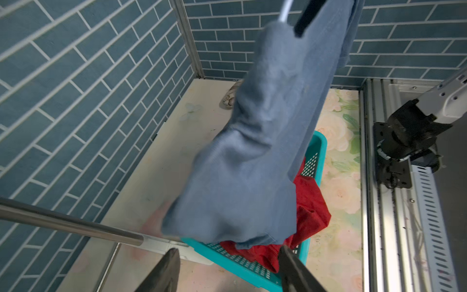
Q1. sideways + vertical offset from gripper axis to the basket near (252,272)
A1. right by 1.6 inches and down by 8.3 inches

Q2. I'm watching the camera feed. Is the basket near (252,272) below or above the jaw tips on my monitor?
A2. below

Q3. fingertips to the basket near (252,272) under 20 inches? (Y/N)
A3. Y

